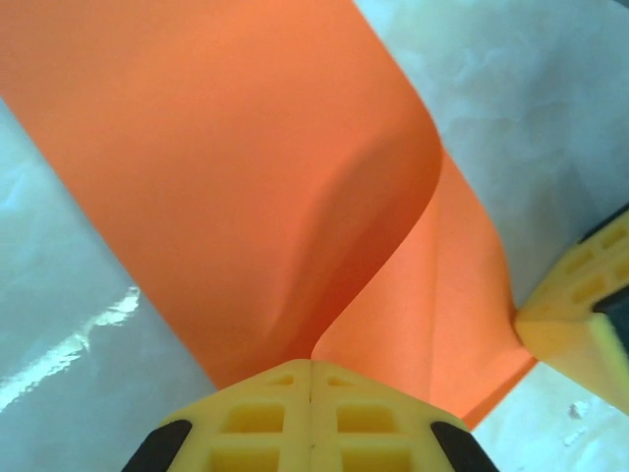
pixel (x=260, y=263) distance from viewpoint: 4 inches
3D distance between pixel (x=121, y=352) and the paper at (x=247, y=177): 2 inches
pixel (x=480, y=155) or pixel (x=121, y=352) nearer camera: pixel (x=121, y=352)
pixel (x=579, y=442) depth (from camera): 6 inches
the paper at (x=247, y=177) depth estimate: 4 inches
